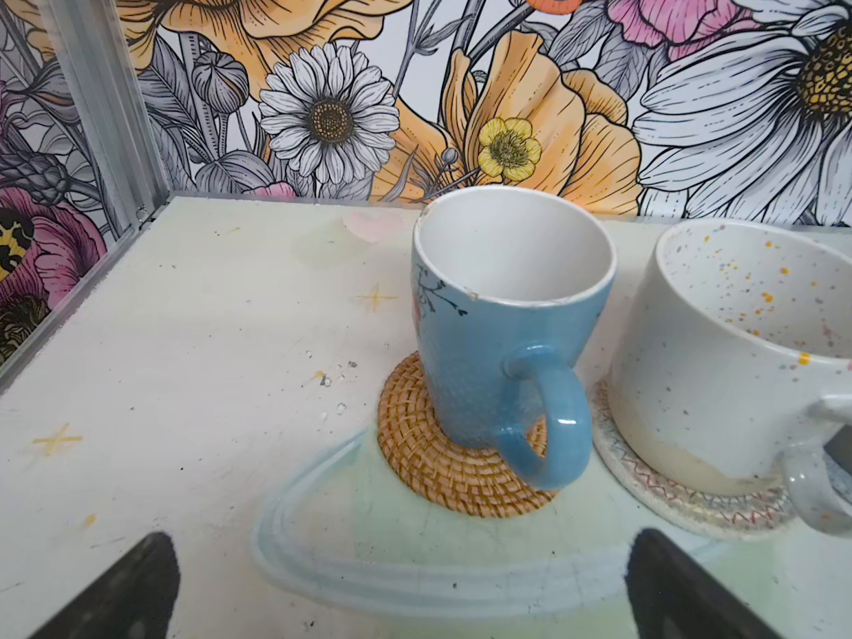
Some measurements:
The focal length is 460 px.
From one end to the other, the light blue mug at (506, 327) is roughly 4.6 in.
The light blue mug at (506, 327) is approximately 2.6 in in width.
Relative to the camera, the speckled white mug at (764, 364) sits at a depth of 6.4 in.
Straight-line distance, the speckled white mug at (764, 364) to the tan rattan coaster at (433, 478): 5.6 in.
